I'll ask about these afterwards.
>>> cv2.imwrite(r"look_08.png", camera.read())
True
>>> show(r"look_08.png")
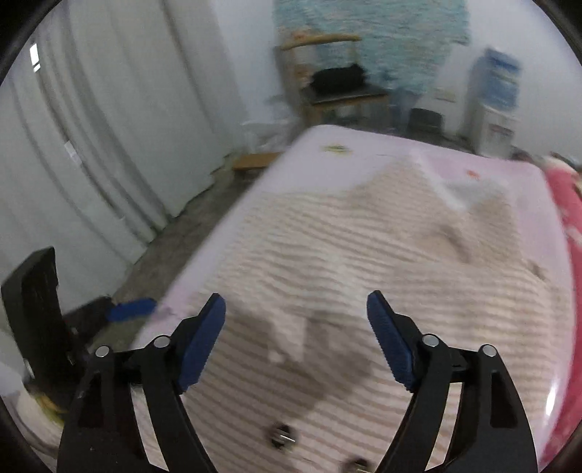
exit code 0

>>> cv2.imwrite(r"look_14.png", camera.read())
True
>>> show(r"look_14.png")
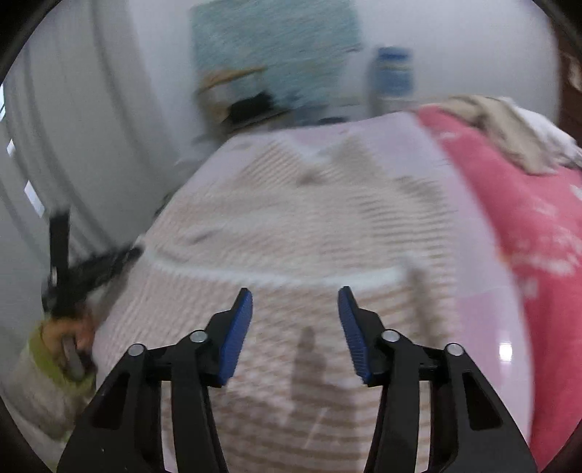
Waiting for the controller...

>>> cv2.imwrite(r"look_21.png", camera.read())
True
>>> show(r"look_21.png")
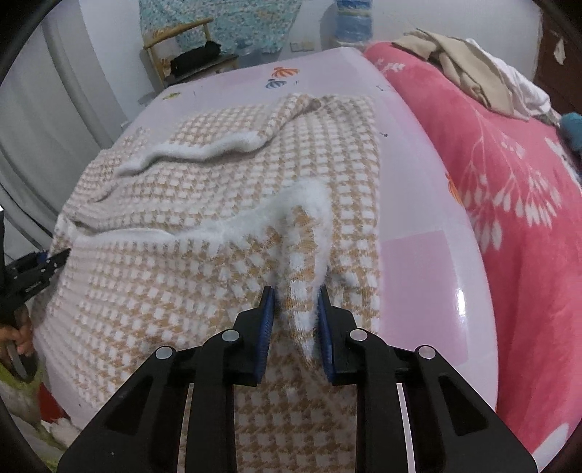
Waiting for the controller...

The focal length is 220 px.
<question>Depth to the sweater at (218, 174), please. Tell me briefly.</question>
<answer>It's roughly 18.1 centimeters from the lens.</answer>
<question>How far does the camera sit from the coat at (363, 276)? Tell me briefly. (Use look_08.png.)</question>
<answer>Its depth is about 19.0 centimeters.</answer>
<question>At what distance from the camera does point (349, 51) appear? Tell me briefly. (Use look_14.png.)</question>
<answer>118.6 centimeters or so.</answer>
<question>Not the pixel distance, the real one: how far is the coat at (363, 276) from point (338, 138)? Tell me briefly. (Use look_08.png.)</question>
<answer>They're about 31.4 centimeters apart.</answer>
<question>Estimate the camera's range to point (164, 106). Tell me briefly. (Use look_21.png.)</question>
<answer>The camera is 38.5 centimeters from point (164, 106).</answer>
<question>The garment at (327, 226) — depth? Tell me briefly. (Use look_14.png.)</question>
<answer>Roughly 25.1 centimeters.</answer>
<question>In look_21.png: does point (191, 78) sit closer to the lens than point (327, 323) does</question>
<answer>no</answer>
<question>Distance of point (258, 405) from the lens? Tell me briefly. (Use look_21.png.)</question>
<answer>Estimated at 9.5 centimeters.</answer>
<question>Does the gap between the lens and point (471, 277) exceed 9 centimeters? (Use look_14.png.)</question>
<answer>yes</answer>
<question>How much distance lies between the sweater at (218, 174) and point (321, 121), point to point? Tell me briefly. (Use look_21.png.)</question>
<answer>Straight line: 11.0 centimeters.</answer>
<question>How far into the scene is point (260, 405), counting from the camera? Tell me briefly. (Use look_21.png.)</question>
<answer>It's roughly 9.5 centimeters from the lens.</answer>
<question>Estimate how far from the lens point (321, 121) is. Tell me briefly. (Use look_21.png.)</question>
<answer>Looks like 19.5 centimeters.</answer>
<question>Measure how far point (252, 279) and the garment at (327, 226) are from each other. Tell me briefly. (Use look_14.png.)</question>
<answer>It's about 10.3 centimeters.</answer>
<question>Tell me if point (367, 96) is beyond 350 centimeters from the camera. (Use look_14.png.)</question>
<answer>no</answer>
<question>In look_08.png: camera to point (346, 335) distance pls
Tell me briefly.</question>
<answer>Approximately 15.9 centimeters.</answer>
